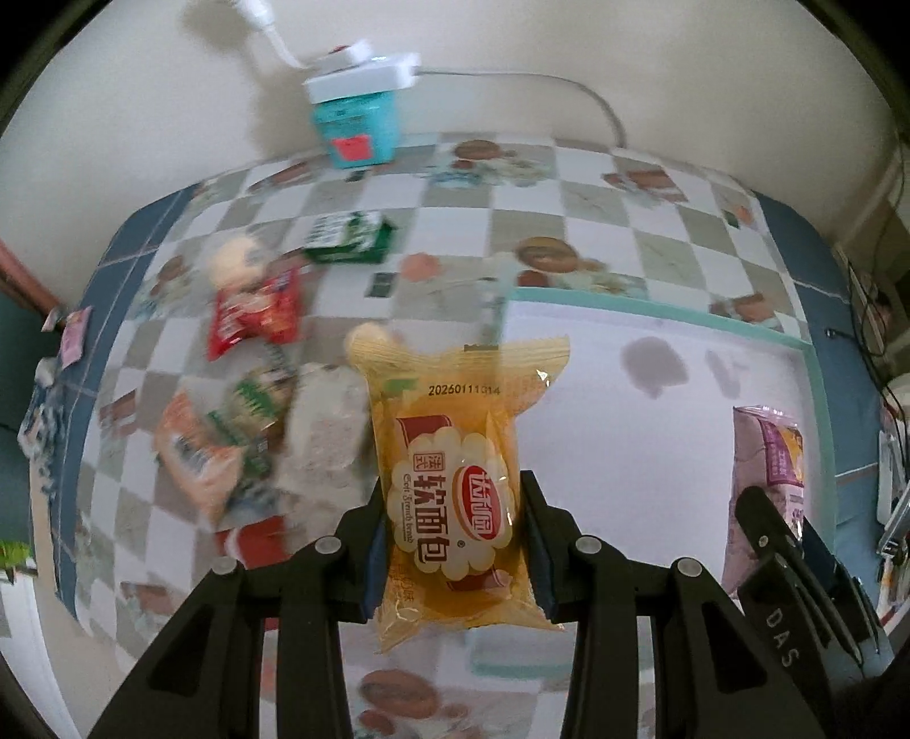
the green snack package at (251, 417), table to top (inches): 0.8
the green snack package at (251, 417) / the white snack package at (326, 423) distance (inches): 2.4
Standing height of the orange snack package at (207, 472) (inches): 1.7
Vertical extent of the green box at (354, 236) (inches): 1.0
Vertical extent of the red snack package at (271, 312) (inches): 1.7
